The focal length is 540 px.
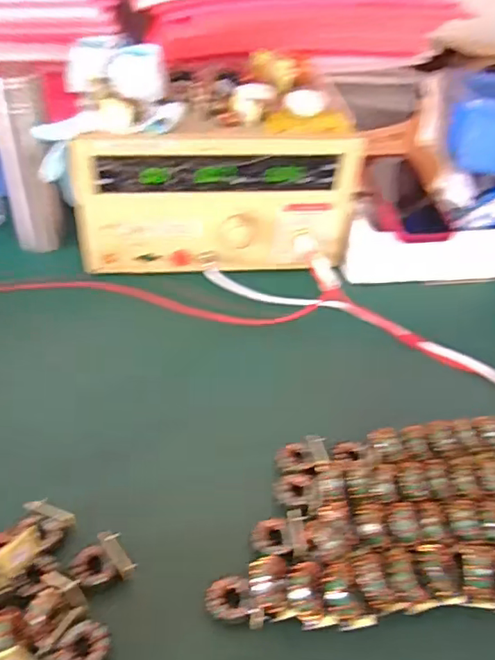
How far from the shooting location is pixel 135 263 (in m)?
0.671

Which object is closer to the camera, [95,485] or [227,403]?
[95,485]

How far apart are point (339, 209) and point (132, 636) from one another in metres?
0.619

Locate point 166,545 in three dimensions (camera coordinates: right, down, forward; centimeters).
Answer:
(-11.8, 31.7, 74.6)

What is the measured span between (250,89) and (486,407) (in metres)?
0.484

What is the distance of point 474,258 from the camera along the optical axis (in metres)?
0.735

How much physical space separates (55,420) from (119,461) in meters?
0.109

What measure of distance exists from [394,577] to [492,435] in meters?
0.183

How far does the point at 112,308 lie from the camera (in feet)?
2.421

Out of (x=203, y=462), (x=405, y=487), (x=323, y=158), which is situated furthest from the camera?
(x=203, y=462)

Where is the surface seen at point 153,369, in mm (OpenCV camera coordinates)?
(-136, 60, 768)

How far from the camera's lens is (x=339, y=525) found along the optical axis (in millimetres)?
387

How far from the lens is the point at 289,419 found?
803 millimetres

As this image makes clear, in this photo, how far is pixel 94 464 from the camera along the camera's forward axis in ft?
2.357

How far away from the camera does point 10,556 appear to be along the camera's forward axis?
1.140 ft

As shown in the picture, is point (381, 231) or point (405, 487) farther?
point (381, 231)

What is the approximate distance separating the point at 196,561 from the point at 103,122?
588 mm

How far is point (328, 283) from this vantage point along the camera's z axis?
26.33 inches

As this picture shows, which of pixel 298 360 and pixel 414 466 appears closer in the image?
pixel 414 466

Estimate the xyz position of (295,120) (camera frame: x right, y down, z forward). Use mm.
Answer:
(54, -242, 674)

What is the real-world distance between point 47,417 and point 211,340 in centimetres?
25.5

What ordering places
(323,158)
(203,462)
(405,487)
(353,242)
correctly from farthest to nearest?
1. (203,462)
2. (353,242)
3. (323,158)
4. (405,487)

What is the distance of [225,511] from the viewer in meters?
0.781
